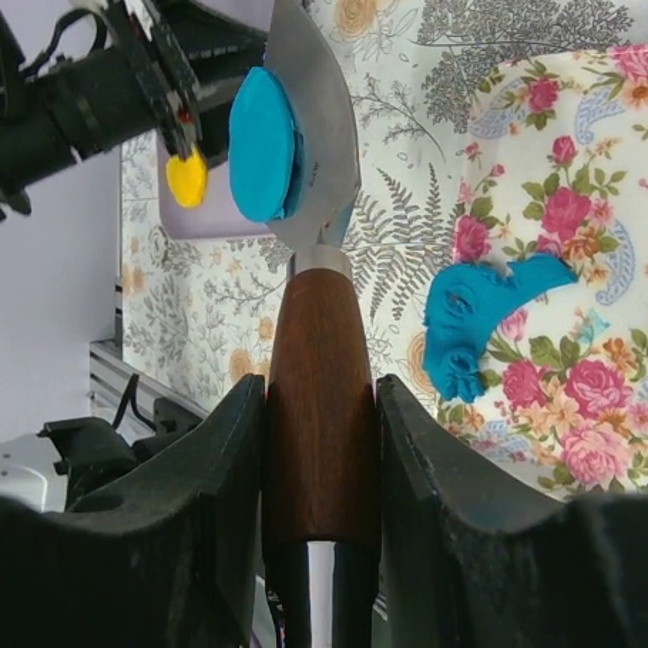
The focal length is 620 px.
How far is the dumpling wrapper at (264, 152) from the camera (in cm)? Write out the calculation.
Physical size ~ 5.7 cm
Edges: (264, 67), (264, 222)
Size in the image = 222 - 67 = 155 px
Depth = focal length * physical size / size in the image = 620 * 5.7 / 155 = 22.8 cm
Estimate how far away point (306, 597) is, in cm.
10.3
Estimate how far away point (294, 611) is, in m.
0.103
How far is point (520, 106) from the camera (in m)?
0.316
